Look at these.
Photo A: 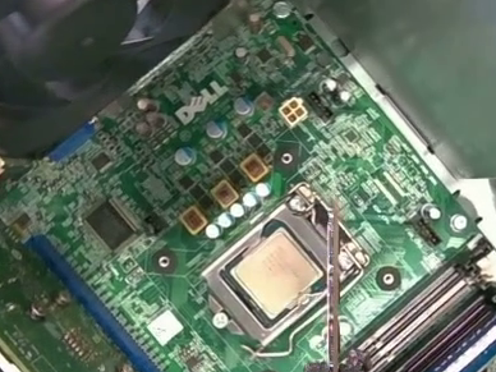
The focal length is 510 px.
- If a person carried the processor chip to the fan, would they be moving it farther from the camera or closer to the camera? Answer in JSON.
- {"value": "closer"}
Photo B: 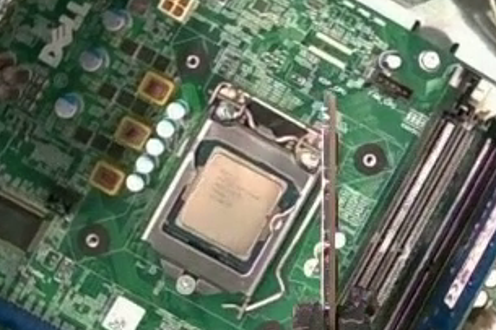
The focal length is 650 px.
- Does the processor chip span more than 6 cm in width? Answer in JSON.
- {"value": false}
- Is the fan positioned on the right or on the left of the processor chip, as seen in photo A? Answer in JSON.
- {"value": "left"}
